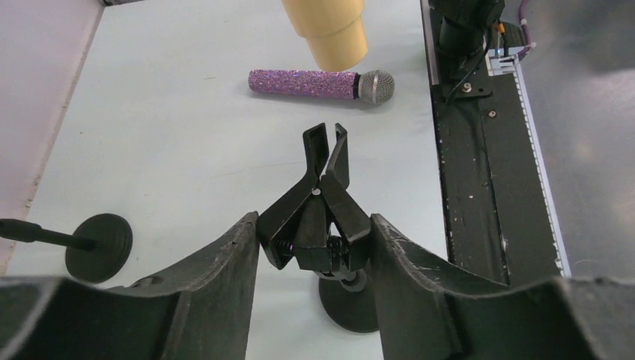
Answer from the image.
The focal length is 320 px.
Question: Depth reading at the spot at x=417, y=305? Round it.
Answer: About 8 cm

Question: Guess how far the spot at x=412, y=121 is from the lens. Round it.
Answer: About 49 cm

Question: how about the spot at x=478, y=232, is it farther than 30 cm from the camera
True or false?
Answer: True

